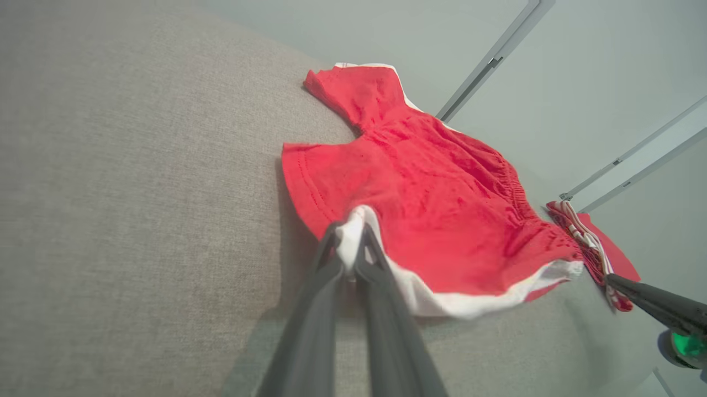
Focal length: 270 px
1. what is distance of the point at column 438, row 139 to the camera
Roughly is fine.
35 cm
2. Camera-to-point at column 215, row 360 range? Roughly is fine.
12 cm
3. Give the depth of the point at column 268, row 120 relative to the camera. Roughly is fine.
23 cm
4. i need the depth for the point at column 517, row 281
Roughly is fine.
20 cm
